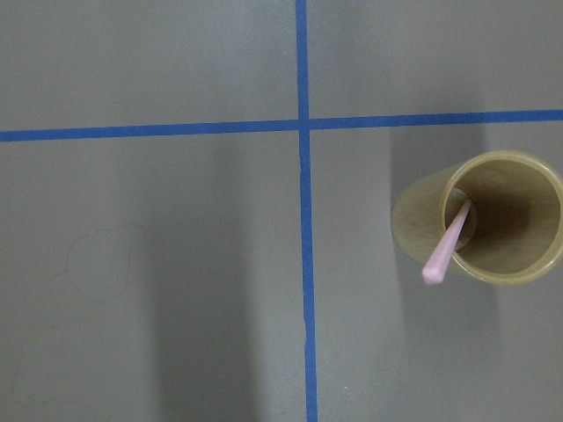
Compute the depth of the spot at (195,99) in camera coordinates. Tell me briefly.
Roughly 14.9 in from the viewpoint.
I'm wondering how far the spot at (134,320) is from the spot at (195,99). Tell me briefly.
Around 8.4 in.
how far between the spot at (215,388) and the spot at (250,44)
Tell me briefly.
12.6 in
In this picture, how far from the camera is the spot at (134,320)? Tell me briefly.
14.9 in, roughly.
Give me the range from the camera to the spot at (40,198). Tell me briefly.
Roughly 15.1 in from the viewpoint.
